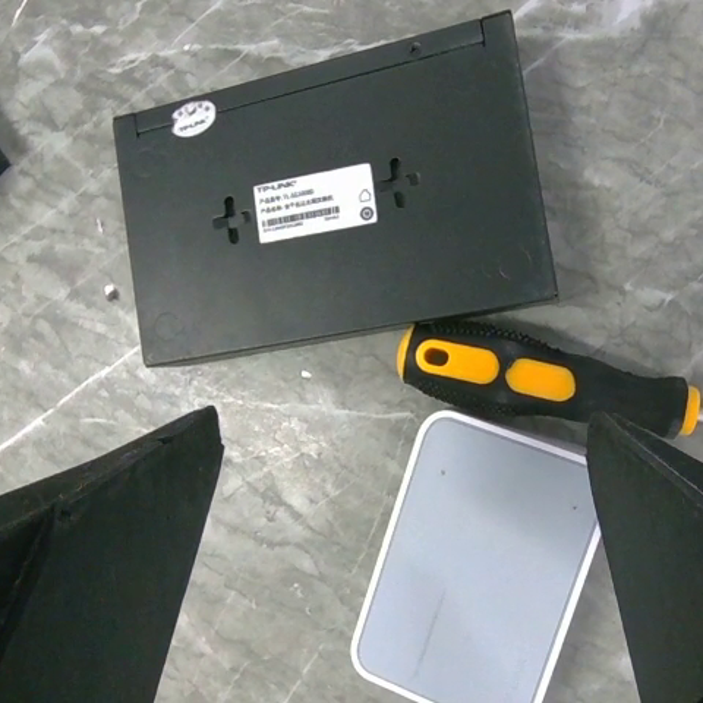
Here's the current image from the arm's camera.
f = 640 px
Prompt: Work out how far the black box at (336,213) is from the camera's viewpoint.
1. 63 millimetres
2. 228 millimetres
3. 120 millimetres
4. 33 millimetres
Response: 2.

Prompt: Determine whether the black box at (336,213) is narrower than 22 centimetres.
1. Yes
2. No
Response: 1.

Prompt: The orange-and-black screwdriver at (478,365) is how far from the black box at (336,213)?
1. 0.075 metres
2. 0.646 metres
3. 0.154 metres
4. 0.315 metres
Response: 1.

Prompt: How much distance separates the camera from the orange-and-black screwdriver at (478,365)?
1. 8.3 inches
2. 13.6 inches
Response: 1.

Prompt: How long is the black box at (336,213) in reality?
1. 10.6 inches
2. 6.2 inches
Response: 2.

